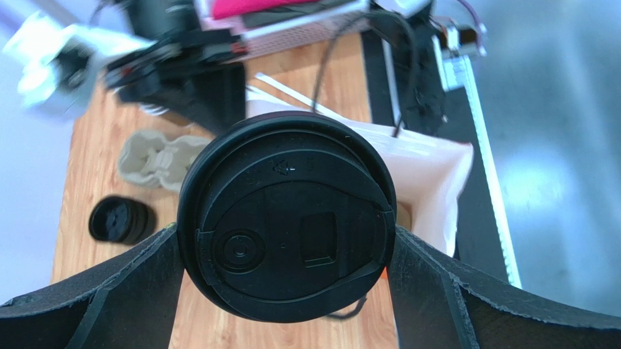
- sensor-to-black lid distance: 0.128m.
- width of the black lid: 0.078m.
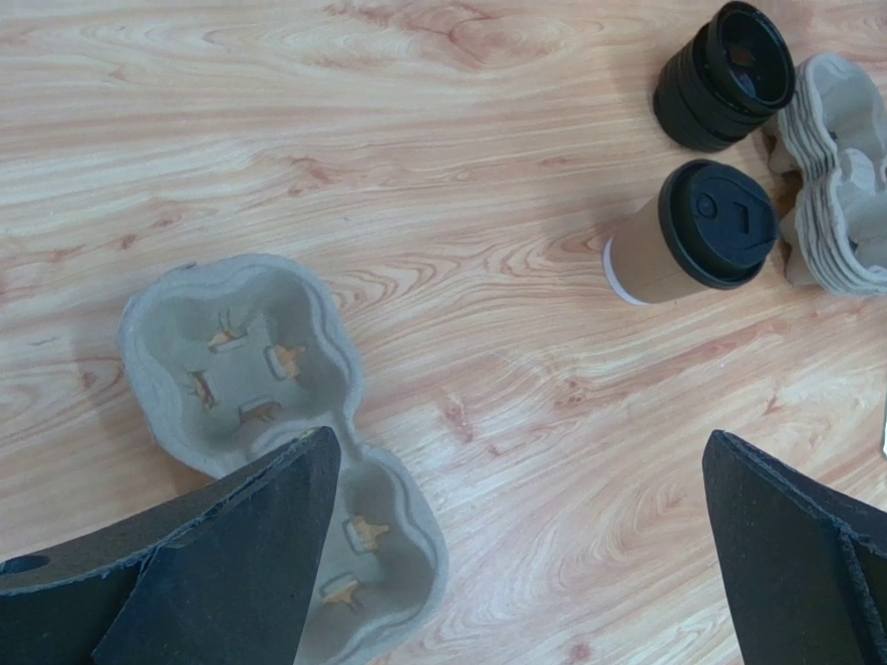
- sensor-to-takeout coffee distance: 0.405m.
- width of the takeout coffee: 0.080m.
